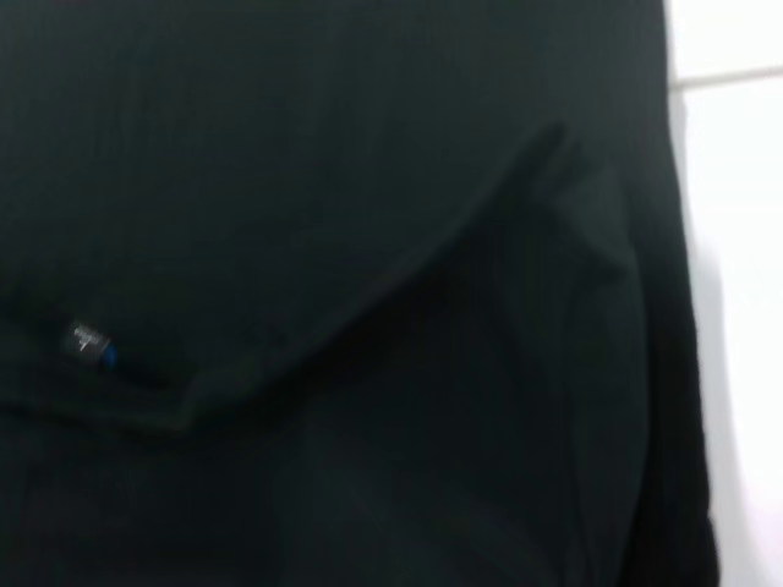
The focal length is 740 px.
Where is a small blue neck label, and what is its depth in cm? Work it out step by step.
Pixel: (89, 344)
Edge pixels: (83, 362), (99, 333)
Apparent span = √((99 − 83)² + (362 − 333)²) = 33 px
Real span ≈ 1.4 cm
Depth = focal length × real span ÷ apparent span = 740 × 1.4 ÷ 33 = 31.4 cm
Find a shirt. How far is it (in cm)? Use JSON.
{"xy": [368, 185], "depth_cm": 32.3}
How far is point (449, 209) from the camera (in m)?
0.304
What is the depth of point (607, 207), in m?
0.286
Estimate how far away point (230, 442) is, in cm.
29.1
